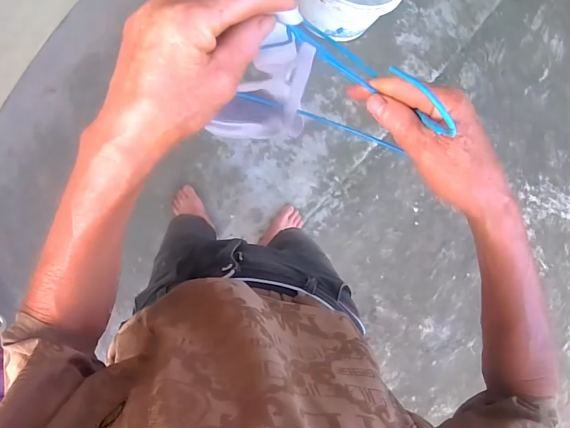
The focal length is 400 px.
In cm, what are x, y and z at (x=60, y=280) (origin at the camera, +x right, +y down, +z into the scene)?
(-15.9, 4.4, 25.2)

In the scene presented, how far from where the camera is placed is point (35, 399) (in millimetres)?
202

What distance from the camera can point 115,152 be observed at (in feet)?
0.708

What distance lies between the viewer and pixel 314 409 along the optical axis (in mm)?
216

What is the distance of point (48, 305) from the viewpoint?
257 mm

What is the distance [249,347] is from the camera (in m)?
0.257

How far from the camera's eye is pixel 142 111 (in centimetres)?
20.6

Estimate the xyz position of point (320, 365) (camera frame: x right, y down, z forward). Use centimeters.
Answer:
(2.8, 10.8, 27.6)

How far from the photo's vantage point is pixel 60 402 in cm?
21.4

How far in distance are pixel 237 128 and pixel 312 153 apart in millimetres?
839

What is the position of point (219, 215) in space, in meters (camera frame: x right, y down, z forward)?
(-0.214, 0.006, 1.314)

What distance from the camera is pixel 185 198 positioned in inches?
50.87

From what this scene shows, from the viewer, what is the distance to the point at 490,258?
0.951 ft
